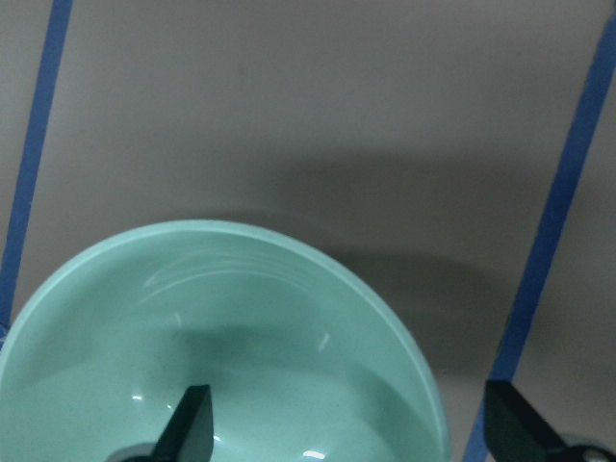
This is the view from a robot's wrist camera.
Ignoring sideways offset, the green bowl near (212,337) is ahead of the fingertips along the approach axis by 3.3cm.
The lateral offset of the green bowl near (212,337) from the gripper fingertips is 5.5cm left.
